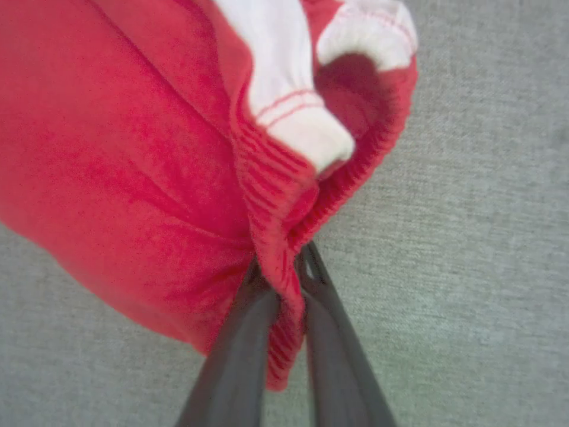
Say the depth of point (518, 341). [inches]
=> Approx. 3.9 in
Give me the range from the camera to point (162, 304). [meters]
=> Approx. 0.101 m
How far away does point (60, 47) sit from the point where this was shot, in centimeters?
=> Approx. 9.9 cm
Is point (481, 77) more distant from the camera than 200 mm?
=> No
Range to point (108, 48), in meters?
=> Approx. 0.099 m
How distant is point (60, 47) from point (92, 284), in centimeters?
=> Approx. 8.7 cm
